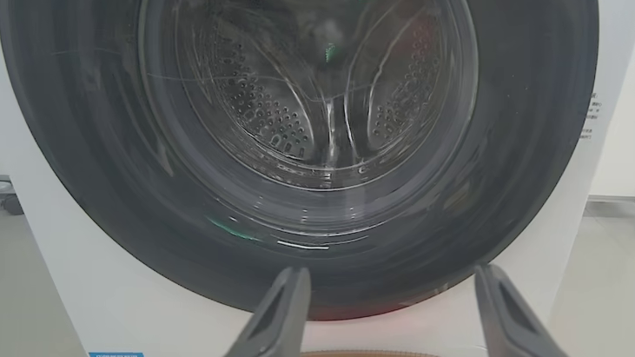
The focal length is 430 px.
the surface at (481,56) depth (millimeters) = 352
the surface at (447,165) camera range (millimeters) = 399
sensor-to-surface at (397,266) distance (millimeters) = 414
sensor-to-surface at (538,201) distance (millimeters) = 369
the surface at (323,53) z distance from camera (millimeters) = 426
